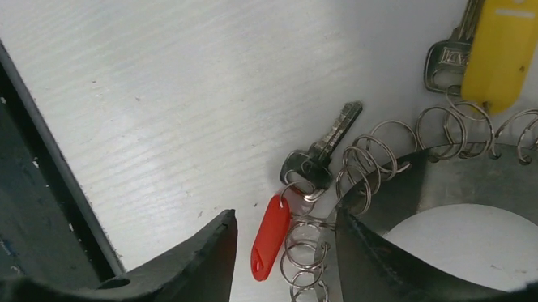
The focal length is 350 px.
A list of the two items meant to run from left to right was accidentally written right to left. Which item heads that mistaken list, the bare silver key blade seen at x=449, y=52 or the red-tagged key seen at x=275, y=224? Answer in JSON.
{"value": "the bare silver key blade"}
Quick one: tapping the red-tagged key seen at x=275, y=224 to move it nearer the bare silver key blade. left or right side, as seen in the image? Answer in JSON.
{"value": "left"}
